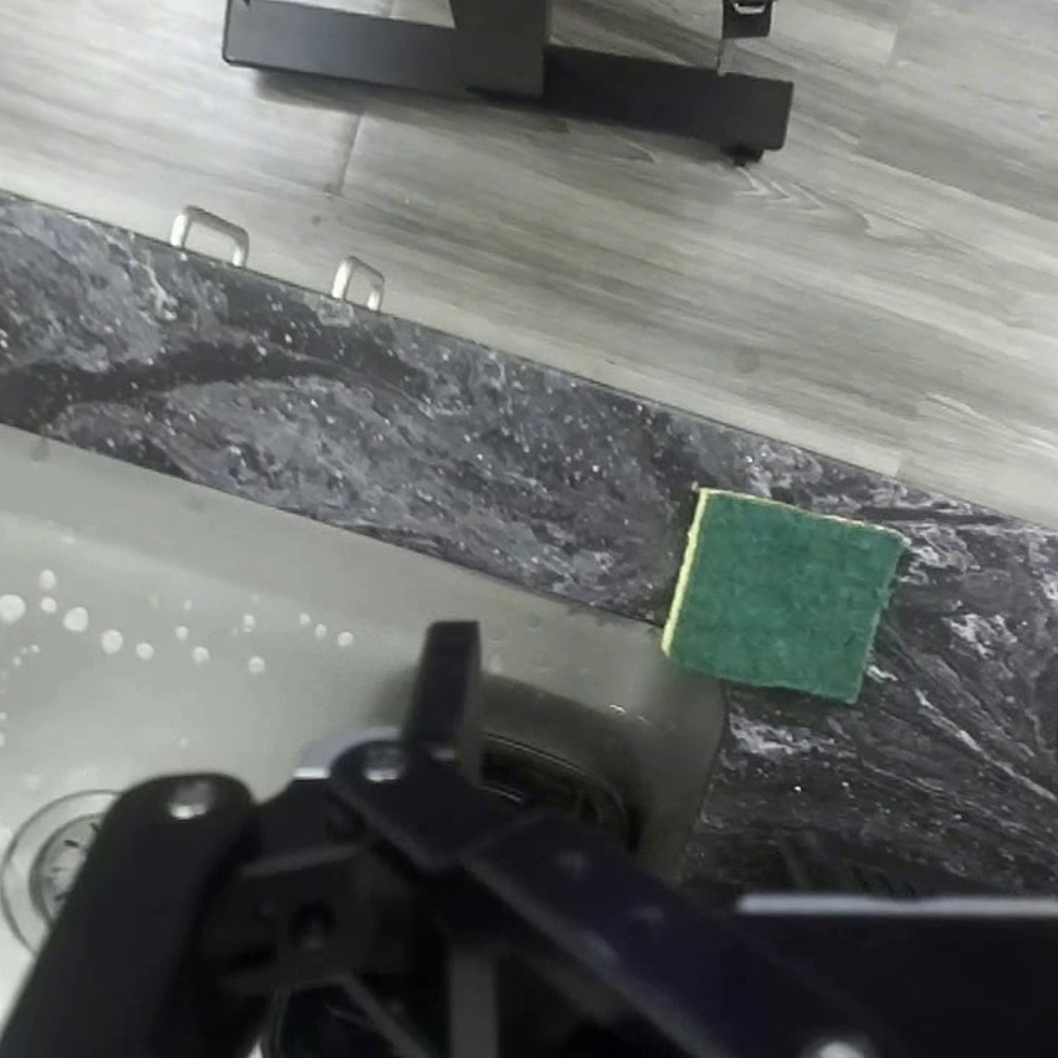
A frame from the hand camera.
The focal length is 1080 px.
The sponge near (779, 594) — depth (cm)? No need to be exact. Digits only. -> 42
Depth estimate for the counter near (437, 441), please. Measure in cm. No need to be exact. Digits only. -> 42
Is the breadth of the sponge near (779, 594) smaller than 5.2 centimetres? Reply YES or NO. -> NO
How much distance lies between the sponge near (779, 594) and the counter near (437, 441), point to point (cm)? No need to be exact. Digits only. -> 15
